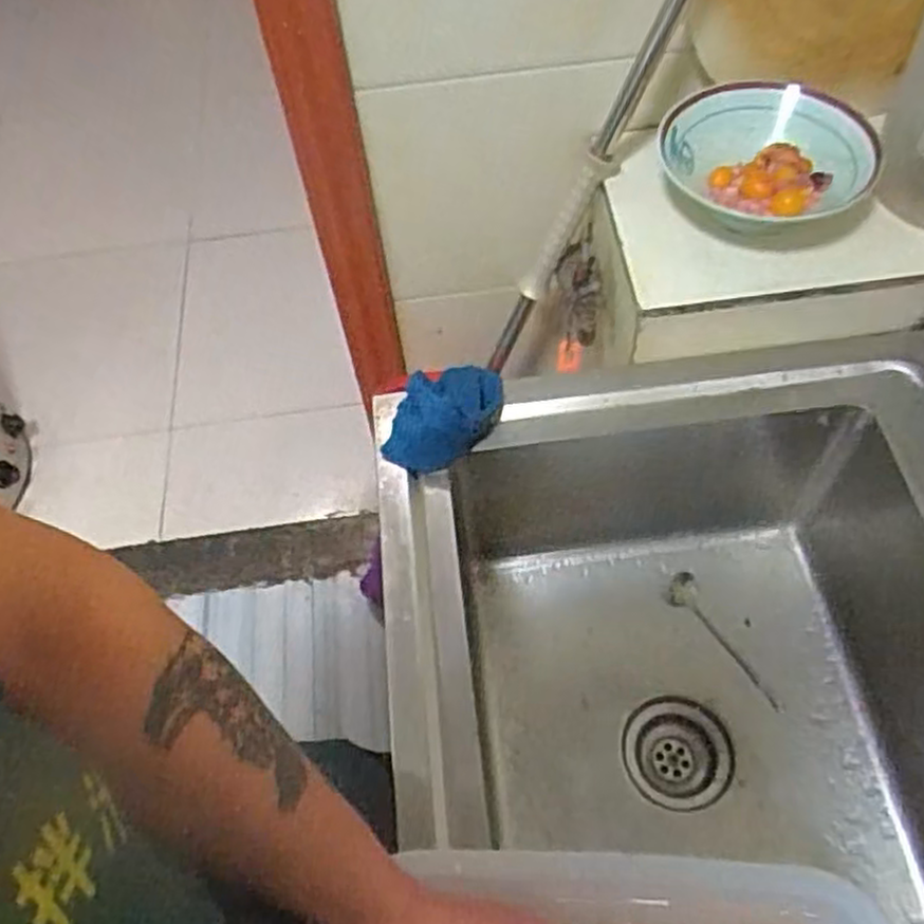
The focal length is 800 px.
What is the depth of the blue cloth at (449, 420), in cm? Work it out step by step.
Endpoints: (392, 420), (498, 420)
Actual span ≈ 10.2 cm
Span in the image = 498 - 392 = 106 px
Distance = focal length · actual span / span in the image = 800 · 10.2 / 106 = 77.0 cm
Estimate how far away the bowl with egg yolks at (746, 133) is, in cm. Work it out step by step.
Endpoints: (658, 156), (881, 156)
Actual span ≈ 21.9 cm
Span in the image = 881 - 658 = 223 px
Distance = focal length · actual span / span in the image = 800 · 21.9 / 223 = 78.6 cm
